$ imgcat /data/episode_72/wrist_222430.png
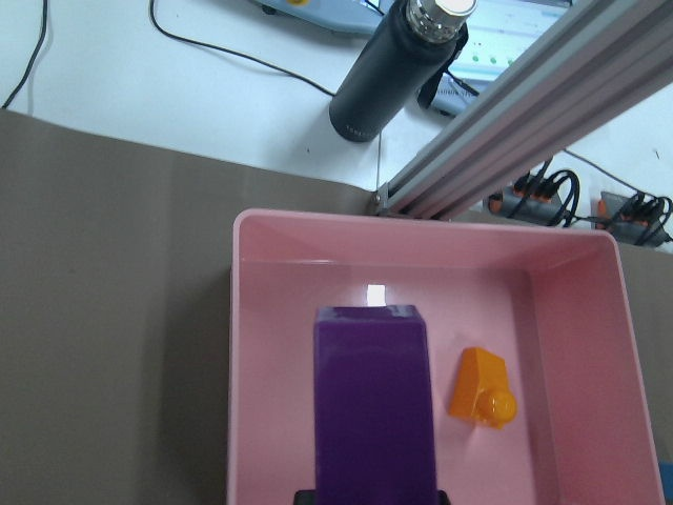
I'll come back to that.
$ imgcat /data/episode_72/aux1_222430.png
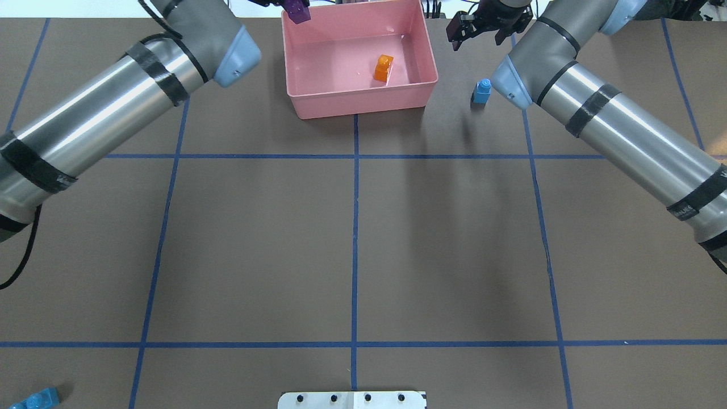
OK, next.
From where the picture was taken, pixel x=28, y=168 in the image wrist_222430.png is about 15.1 inches away.
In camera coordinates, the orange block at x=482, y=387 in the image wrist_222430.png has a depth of 16.3 inches.
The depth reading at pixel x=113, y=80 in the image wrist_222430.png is 20.9 inches.
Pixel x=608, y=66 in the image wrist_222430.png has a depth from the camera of 9.6 inches.
